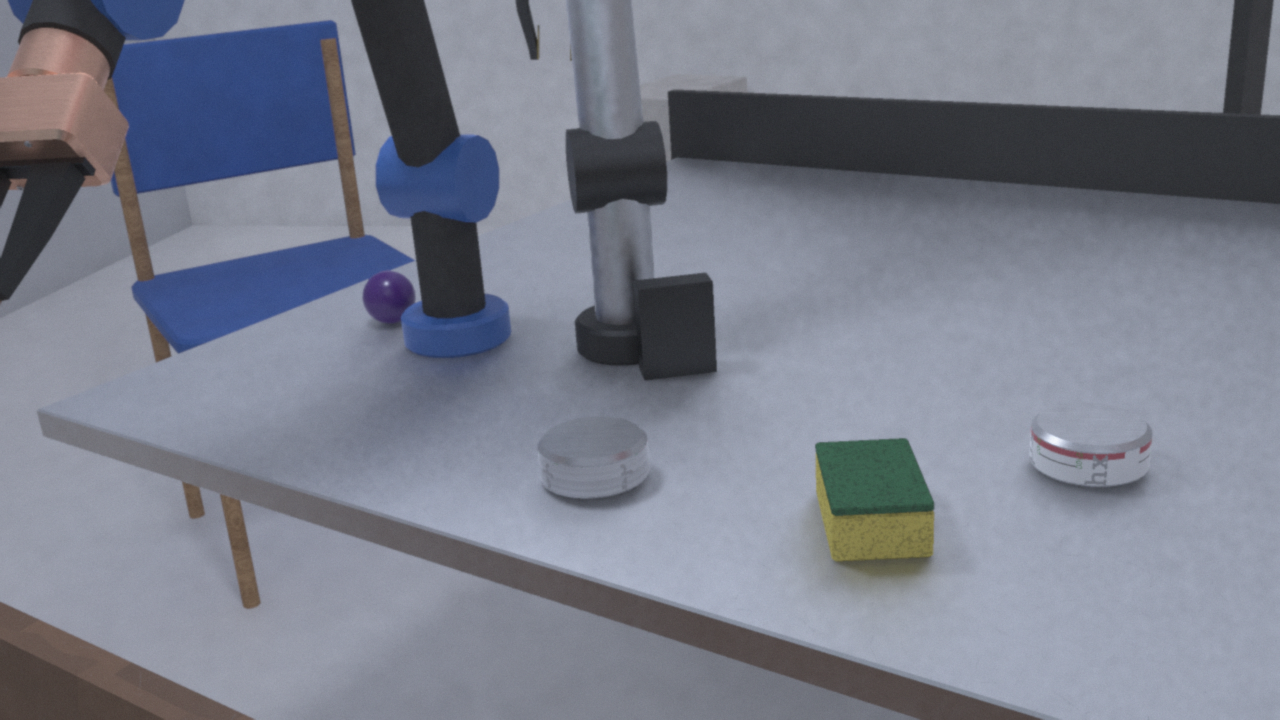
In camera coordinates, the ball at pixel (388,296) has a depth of one hundred thirty-three centimetres.
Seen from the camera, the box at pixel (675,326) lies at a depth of one hundred fifteen centimetres.
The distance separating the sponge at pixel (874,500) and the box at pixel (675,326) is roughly thirty-six centimetres.
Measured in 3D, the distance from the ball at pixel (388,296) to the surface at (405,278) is three centimetres.
